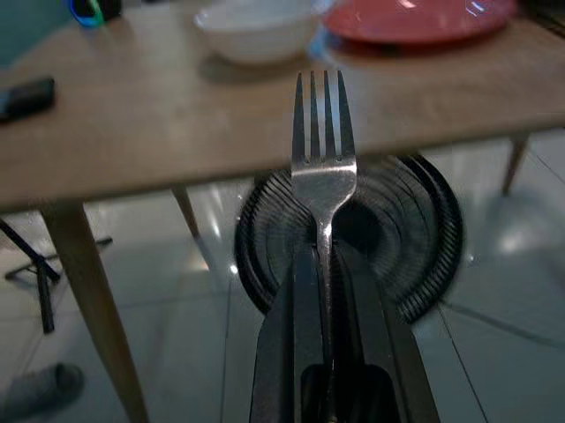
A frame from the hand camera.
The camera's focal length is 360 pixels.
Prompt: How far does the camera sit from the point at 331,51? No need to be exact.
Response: 17 inches

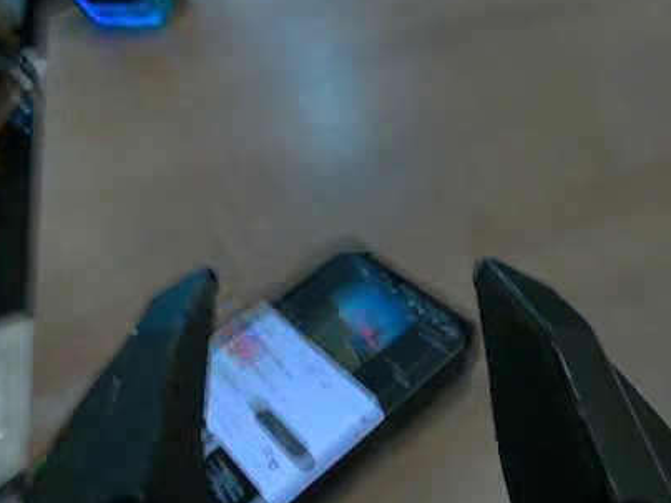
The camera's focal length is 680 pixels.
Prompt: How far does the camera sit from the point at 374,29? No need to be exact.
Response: 19 inches

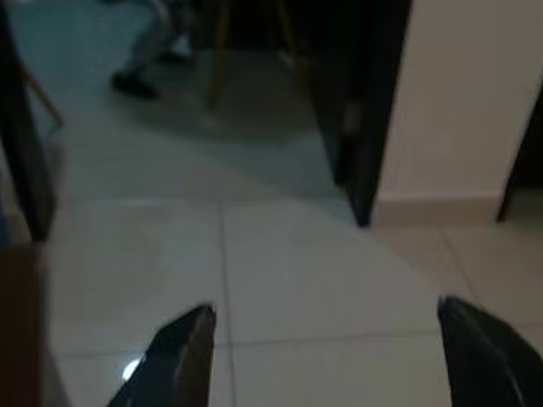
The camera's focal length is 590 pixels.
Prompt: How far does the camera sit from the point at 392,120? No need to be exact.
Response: 48 inches

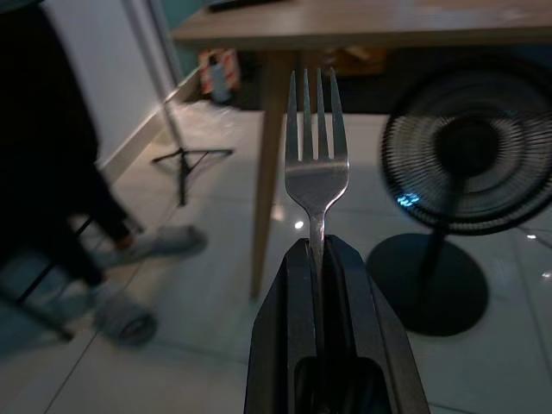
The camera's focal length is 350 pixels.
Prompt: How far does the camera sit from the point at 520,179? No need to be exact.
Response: 23 inches

